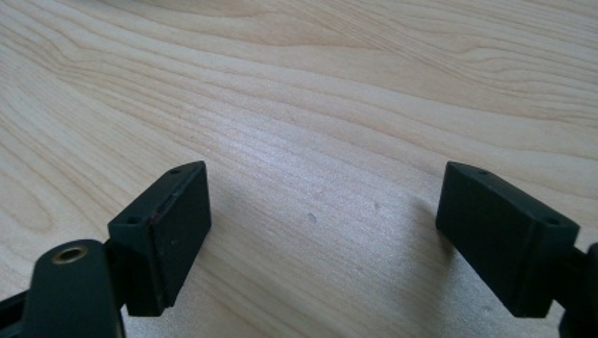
Is the surface at column 23, row 54 nearer than 8 cm to the camera or not? Write 1 for yes and 0 for no.
0

Estimate how far the surface at column 353, row 248 lies from the surface at column 480, row 223 in the physical scene.
3.9 cm.

The surface at column 564, row 27: less than 8.2 cm from camera? Write 1 for yes and 0 for no.
0

